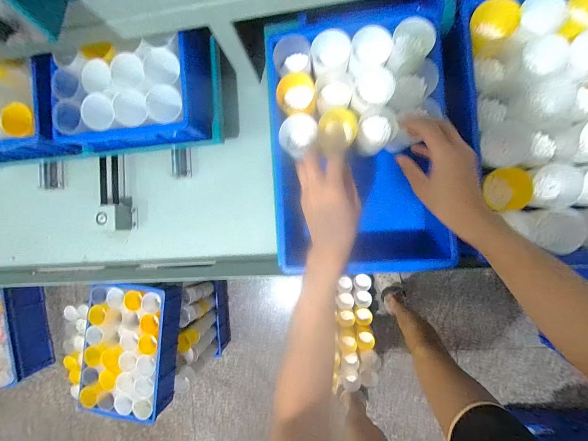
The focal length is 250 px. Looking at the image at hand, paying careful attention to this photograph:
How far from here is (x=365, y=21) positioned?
18.42 inches

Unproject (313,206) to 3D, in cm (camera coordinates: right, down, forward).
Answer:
(2.3, -1.7, 30.1)

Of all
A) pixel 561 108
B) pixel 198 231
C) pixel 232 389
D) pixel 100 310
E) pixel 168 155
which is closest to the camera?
pixel 561 108

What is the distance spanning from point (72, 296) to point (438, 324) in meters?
1.695

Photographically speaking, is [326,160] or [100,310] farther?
[100,310]

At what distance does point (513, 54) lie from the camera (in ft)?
1.276

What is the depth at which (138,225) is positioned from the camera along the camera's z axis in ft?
1.991

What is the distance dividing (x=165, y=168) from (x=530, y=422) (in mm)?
1601

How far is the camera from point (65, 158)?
25.19 inches

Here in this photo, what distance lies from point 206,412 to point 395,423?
0.843 metres

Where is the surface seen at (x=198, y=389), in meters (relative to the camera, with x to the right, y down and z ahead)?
(-0.442, 0.780, 1.161)

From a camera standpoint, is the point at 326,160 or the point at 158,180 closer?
the point at 326,160

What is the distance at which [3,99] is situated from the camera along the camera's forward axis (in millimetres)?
544

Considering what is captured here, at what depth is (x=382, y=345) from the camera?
1064 mm

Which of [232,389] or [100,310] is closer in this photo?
[100,310]

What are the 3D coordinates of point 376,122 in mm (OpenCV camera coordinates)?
(141, -168, 428)

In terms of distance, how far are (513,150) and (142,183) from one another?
2.430 ft

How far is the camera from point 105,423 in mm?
1241

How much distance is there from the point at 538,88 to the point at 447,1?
0.708 ft

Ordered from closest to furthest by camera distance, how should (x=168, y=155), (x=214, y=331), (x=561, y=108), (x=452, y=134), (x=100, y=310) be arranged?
(x=452, y=134) < (x=561, y=108) < (x=168, y=155) < (x=100, y=310) < (x=214, y=331)

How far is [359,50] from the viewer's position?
0.428 m

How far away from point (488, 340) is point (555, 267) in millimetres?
1010

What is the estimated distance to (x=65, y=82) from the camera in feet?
1.576
